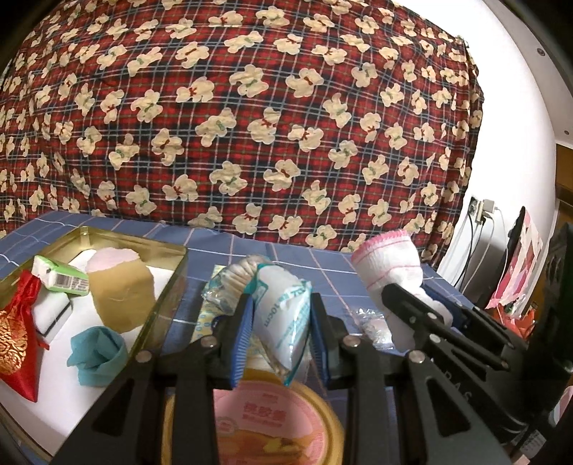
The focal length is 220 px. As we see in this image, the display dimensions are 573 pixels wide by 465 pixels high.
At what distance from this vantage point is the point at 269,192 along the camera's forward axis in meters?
0.45

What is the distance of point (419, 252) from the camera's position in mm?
616

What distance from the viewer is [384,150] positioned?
0.47 m

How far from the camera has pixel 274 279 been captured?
12.1 centimetres

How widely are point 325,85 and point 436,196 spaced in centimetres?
45.8

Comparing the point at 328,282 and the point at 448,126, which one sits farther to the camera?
the point at 448,126

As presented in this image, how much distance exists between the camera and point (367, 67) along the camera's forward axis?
0.34 metres

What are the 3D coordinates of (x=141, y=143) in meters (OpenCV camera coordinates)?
(-0.278, -0.203, 0.339)

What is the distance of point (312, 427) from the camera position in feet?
0.30

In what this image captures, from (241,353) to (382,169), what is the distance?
0.54 m

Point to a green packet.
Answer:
(61, 279)

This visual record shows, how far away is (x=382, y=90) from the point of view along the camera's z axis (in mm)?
393

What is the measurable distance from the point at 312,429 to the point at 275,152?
43.6cm

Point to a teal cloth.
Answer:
[99, 358]

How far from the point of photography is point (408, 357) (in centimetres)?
6.4

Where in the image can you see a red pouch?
(18, 322)

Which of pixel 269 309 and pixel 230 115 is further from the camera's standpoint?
pixel 230 115

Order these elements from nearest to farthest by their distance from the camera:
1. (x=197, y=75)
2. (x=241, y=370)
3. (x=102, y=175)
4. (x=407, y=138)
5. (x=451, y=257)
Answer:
1. (x=241, y=370)
2. (x=197, y=75)
3. (x=102, y=175)
4. (x=407, y=138)
5. (x=451, y=257)

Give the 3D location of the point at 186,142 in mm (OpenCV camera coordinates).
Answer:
(-182, -198, 361)

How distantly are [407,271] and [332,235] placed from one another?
1.282 ft

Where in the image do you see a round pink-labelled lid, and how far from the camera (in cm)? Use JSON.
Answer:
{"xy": [265, 426], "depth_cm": 9.0}

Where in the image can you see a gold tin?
(172, 272)

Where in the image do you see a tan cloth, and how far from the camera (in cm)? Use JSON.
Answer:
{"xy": [122, 290], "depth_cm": 15.0}
